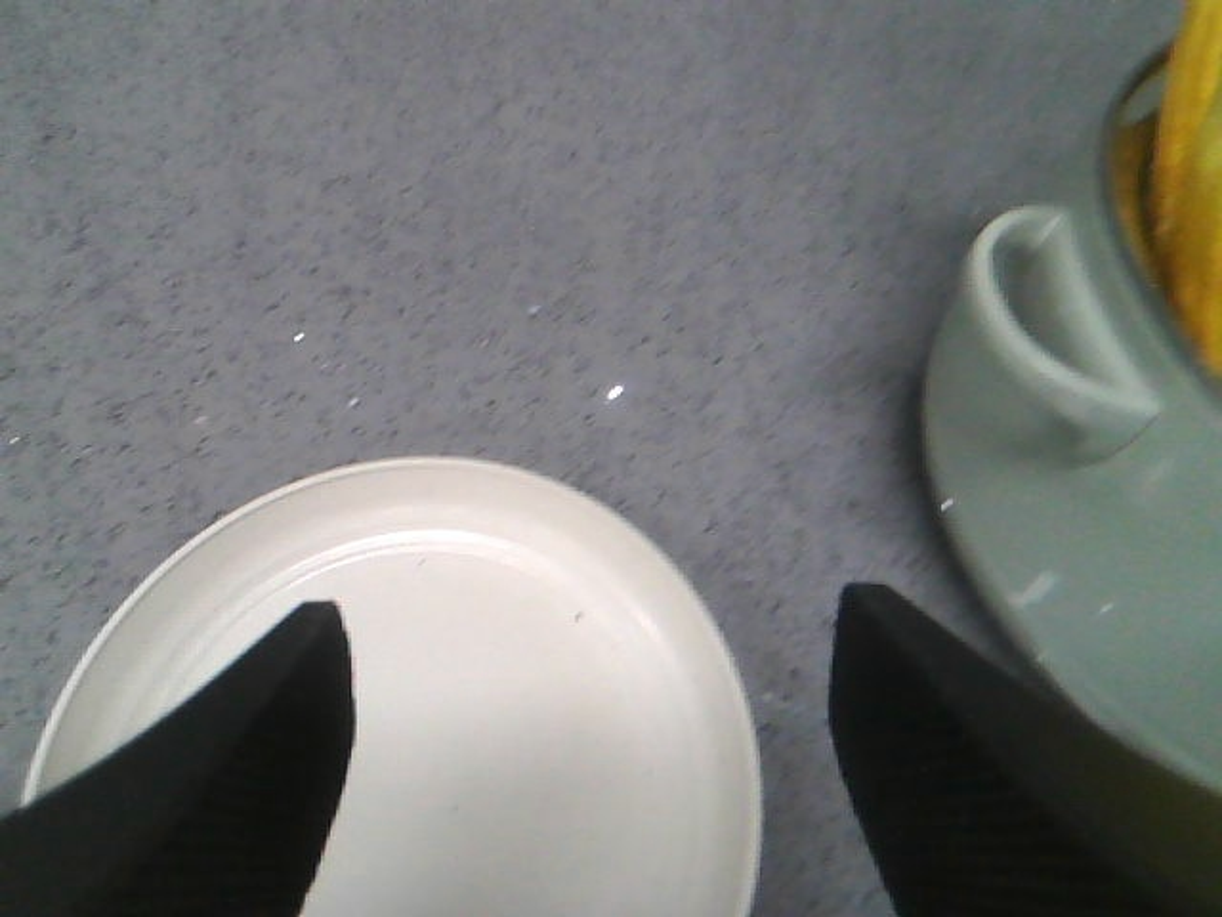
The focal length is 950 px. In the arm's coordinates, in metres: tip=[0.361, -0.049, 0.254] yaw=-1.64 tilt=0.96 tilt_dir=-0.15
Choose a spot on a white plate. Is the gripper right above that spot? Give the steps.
White plate: at (480, 767)
Going straight down, the gripper lands at: (500, 873)
Gap right in the picture ≈ -0.007 m
Gap up in the picture ≈ 0.029 m
Picture right, in the arm's axes = (cos(yaw), sin(yaw)) = (cos(-1.64), sin(-1.64)) = (-0.069, -0.998)
Picture up, in the arm's axes = (-sin(yaw), cos(yaw)) = (0.998, -0.069)
Move = gap right × picture right + gap up × picture up = -0.007 × (-0.069, -0.998) + 0.029 × (0.998, -0.069) = (0.029, 0.005) m
Goal = tip + move = (0.361, -0.049) + (0.029, 0.005) = (0.390, -0.044) m
Distance to move = √(0.029² + 0.005²) = 0.029 m
Lined up (within 0.02 m)? 0.029 ≥ 0.02, so no
